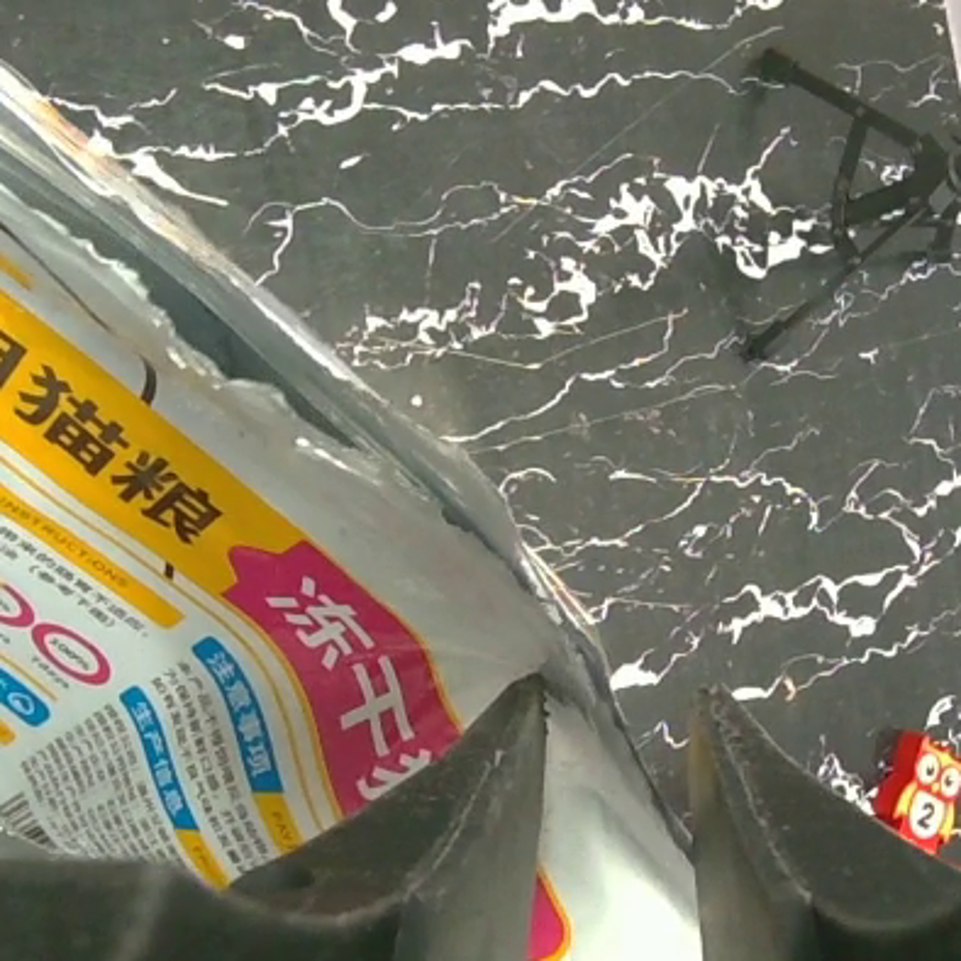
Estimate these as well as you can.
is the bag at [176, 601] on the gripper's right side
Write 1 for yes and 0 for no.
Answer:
0
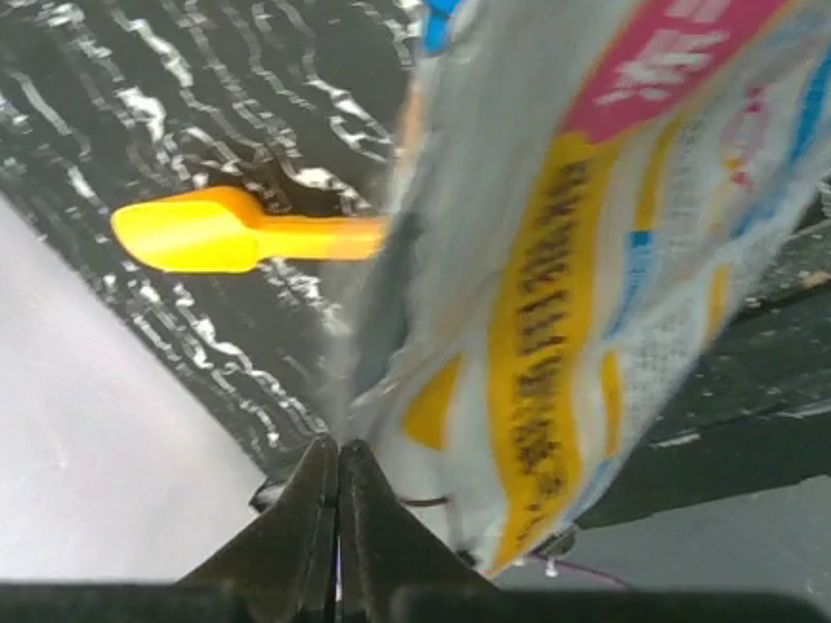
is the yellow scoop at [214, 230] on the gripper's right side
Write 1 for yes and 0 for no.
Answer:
0
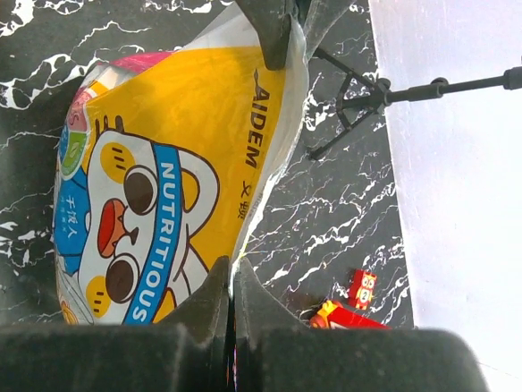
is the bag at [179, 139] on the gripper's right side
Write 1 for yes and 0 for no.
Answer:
0
